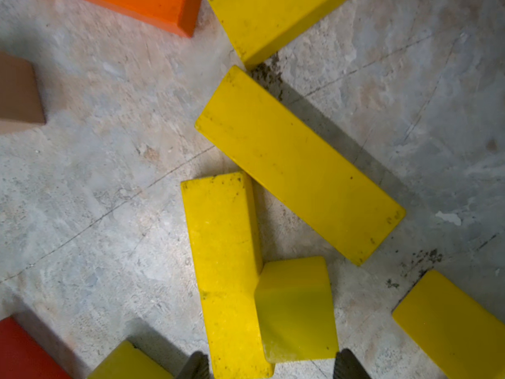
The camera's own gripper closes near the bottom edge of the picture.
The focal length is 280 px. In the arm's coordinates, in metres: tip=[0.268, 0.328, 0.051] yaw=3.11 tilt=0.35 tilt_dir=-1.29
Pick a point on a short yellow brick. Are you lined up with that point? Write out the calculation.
Short yellow brick: at (292, 292)
Going straight down, the gripper lands at: (268, 335)
Offset right in the picture ≈ 0.009 m
Offset up in the picture ≈ 0.017 m
Picture right, in the arm's axes = (cos(yaw), sin(yaw)) = (cos(3.11), sin(3.11)) = (-1.000, 0.032)
Picture up, in the arm's axes = (-sin(yaw), cos(yaw)) = (-0.032, -1.000)
Move = offset right × picture right + offset up × picture up = 0.009 × (-1.000, 0.032) + 0.017 × (-0.032, -1.000) = (-0.010, -0.017) m
Goal = tip + move = (0.268, 0.328) + (-0.010, -0.017) = (0.258, 0.311) m
Distance to move = √((-0.010)² + (-0.017)²) = 0.01972 m
Lined up (within 0.02 m)? 0.01972 < 0.02, so yes
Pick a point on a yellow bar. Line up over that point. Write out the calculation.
Yellow bar: at (245, 121)
Going straight down, the gripper lands at: (268, 335)
Offset right in the picture ≈ -0.012 m
Offset up in the picture ≈ 0.080 m
Picture right, in the arm's axes = (cos(yaw), sin(yaw)) = (cos(3.11), sin(3.11)) = (-1.000, 0.032)
Picture up, in the arm's axes = (-sin(yaw), cos(yaw)) = (-0.032, -1.000)
Move = offset right × picture right + offset up × picture up = -0.012 × (-1.000, 0.032) + 0.080 × (-0.032, -1.000) = (0.009, -0.080) m
Goal = tip + move = (0.268, 0.328) + (0.009, -0.080) = (0.277, 0.248) m
Distance to move = √(0.009² + (-0.080)²) = 0.081 m
Lined up before the move (within 0.02 m)? 0.081 ≥ 0.02, so no
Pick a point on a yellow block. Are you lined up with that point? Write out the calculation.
Yellow block: at (461, 336)
Going straight down, the gripper lands at: (268, 335)
Offset right in the picture ≈ 0.078 m
Offset up in the picture ≈ 0.000 m
Picture right, in the arm's axes = (cos(yaw), sin(yaw)) = (cos(3.11), sin(3.11)) = (-1.000, 0.032)
Picture up, in the arm's axes = (-sin(yaw), cos(yaw)) = (-0.032, -1.000)
Move = offset right × picture right + offset up × picture up = 0.078 × (-1.000, 0.032) + 0.000 × (-0.032, -1.000) = (-0.078, 0.002) m
Goal = tip + move = (0.268, 0.328) + (-0.078, 0.002) = (0.190, 0.330) m
Distance to move = √((-0.078)² + 0.002²) = 0.078 m
Lined up (within 0.02 m)? 0.078 ≥ 0.02, so no
